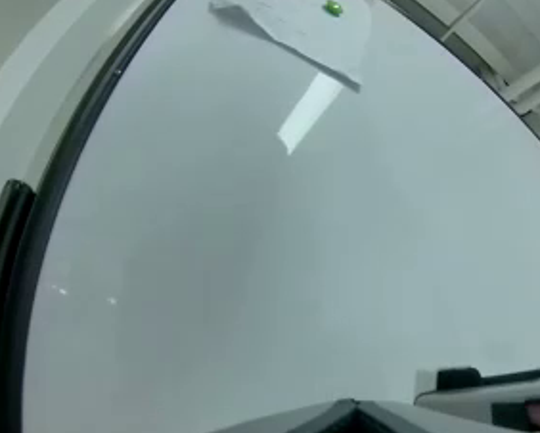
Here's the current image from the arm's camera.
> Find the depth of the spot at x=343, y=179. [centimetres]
Its depth is about 28.0 centimetres.
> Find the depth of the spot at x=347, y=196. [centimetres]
Its depth is about 27.3 centimetres.
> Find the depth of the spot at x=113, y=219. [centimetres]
Its depth is about 19.8 centimetres.
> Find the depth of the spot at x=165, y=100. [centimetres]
Its depth is about 24.6 centimetres.
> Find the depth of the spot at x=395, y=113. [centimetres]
Its depth is about 35.8 centimetres.
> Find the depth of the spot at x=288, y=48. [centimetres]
Its depth is about 32.6 centimetres.
